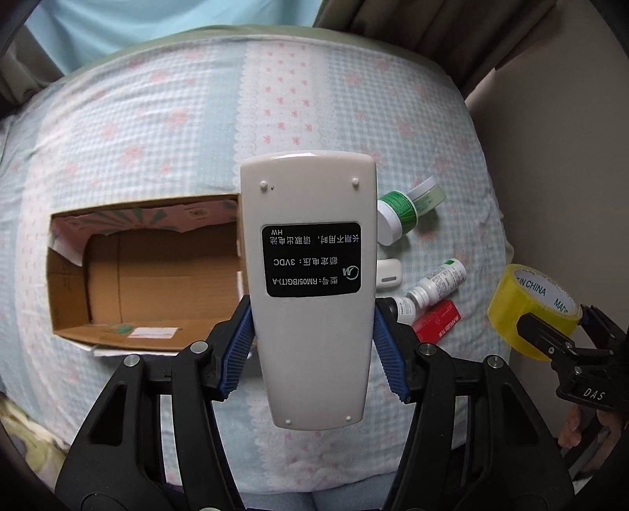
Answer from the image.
Query: How far back from the lens is the point at (511,220) (millimeters)? Answer in JSON.
Result: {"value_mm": 539}
Query: The point at (339,65) is how far from the camera (millimeters)? Answer in JSON.
Result: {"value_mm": 427}
Query: what depth is the point at (197,176) at
Report lengths in millimeters. Answer in JSON.
Result: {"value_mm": 338}
Query: Depth check: which is nearer the camera, the point at (133,388) or the point at (314,359)? Answer in JSON.
Result: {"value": "point at (133,388)"}
Query: What's the distance to the point at (497,160) from the camera position (millimeters)? Answer in JSON.
Result: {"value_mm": 553}
Query: Please compute the straight-line distance between the point at (339,65) and the point at (344,90). Report lengths in millimeters. Answer in JSON.
Result: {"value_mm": 85}
Query: Distance, the point at (497,160) to the point at (133,388) (millimeters)? Answer in JSON.
Result: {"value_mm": 849}
Query: Checking: how far is the point at (197,176) from the point at (314,359) (millimeters)? Answer in JSON.
Result: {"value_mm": 342}
